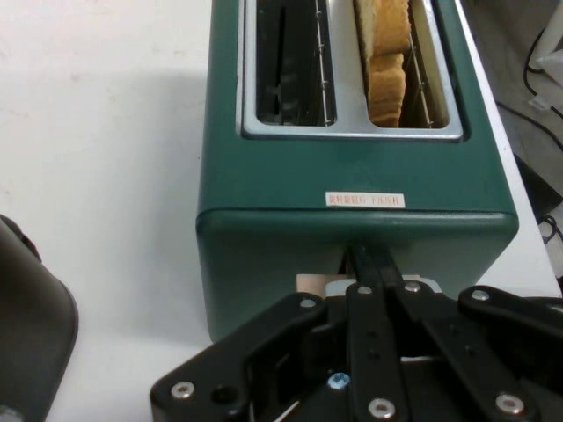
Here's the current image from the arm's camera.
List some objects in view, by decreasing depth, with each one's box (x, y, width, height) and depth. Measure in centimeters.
- bread slice: [355, 0, 56, 127]; 21.2 cm
- green toaster: [196, 0, 322, 339]; 20.8 cm

